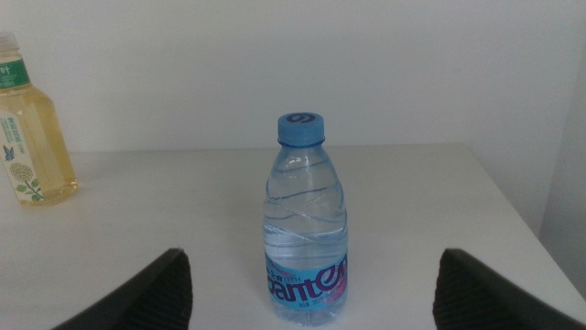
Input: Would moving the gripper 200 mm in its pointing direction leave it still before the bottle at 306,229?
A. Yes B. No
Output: B.
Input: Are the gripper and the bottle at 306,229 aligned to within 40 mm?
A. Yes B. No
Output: B.
